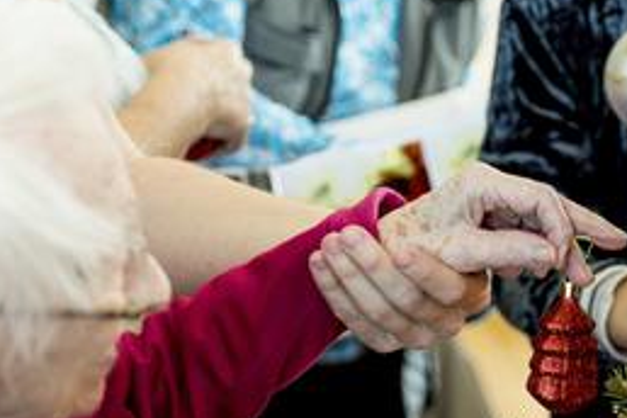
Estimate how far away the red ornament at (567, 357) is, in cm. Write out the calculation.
Opposite edges: (570, 285), (561, 415)
Real size ≈ 8.8 cm
Apparent size = √((570 - 561)² + (415 - 285)²) = 130 px
Focal length ≈ 1610 px
Depth = focal length × real size / apparent size = 1610 × 8.8 / 130 = 109.0 cm
